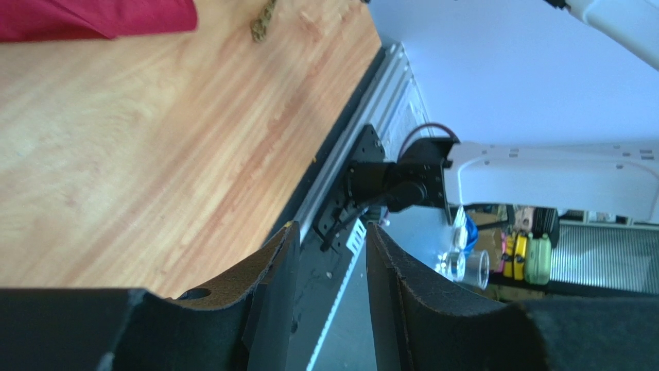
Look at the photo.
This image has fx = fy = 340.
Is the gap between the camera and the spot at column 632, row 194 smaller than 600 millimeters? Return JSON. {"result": true}
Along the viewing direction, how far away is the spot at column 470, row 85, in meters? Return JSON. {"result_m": 0.642}
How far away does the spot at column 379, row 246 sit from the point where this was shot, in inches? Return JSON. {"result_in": 4.5}
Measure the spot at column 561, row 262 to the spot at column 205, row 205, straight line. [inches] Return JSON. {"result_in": 179.1}
